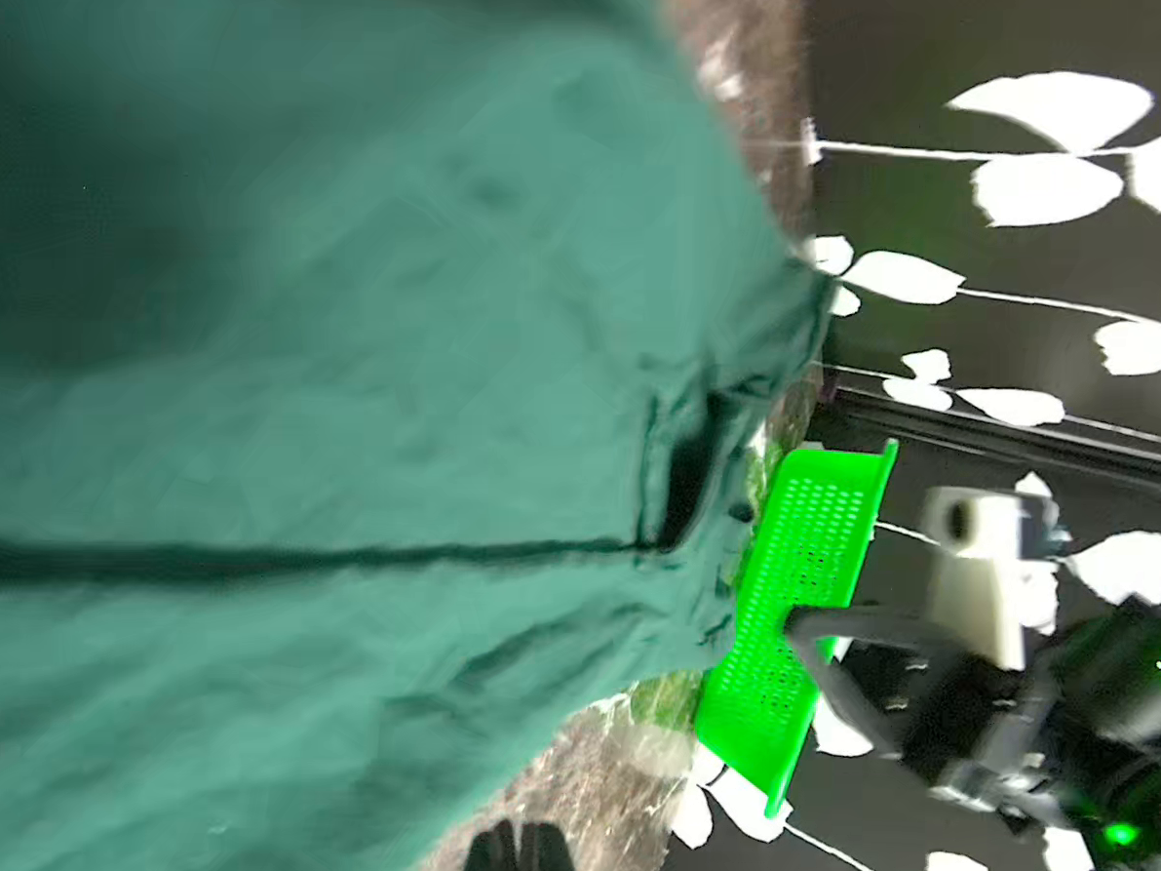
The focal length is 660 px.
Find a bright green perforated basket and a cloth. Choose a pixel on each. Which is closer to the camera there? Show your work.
Bright green perforated basket: at (808, 546), depth ≈ 65.0 cm
Cloth: at (42, 429), depth ≈ 9.9 cm
Depths: 9.9 < 65.0
Answer: cloth
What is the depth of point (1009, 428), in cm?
76.9
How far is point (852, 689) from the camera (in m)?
0.32
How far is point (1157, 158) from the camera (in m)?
0.39
